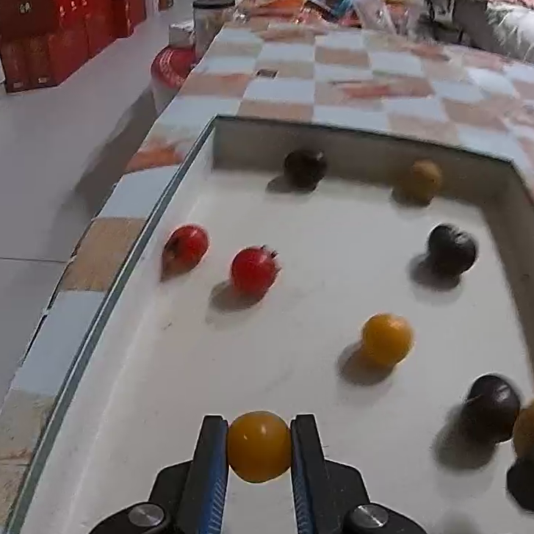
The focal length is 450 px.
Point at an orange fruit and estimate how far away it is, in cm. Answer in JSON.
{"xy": [260, 446], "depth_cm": 11.2}
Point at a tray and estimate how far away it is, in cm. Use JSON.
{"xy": [524, 200], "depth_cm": 24.2}
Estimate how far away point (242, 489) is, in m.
0.15
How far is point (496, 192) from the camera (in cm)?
27.9
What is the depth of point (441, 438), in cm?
16.7
